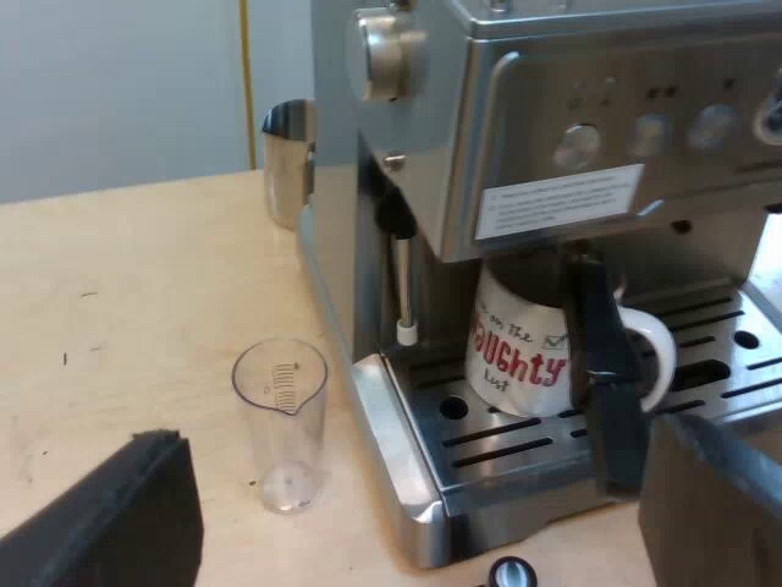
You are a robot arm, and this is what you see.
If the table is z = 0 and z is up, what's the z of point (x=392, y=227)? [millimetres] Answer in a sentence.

It's 167 millimeters up.

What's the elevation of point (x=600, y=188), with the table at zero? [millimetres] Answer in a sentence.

Its height is 251 millimeters.

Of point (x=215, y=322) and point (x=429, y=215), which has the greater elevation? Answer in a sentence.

It's point (x=429, y=215).

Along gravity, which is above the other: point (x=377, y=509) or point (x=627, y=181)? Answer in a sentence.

Point (x=627, y=181) is higher.

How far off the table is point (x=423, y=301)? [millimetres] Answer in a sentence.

It's 103 millimeters up.

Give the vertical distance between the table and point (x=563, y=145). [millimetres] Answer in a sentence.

It's 274 millimeters up.

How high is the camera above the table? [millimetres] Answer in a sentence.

It's 418 millimeters up.

